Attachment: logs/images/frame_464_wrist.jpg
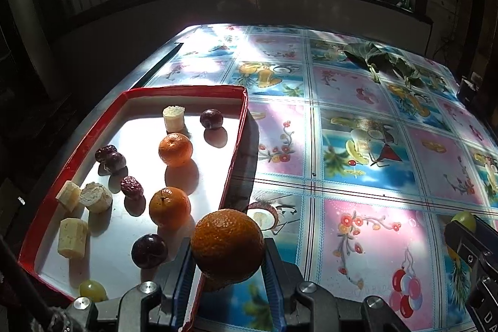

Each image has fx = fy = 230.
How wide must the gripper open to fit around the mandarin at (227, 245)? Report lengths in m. 0.035m
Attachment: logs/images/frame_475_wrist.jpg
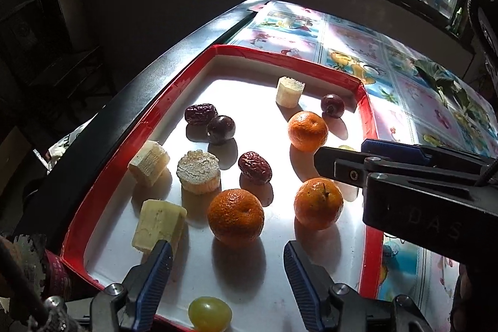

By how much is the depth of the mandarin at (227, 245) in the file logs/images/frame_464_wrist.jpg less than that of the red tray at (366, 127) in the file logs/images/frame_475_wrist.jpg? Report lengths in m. 0.100m
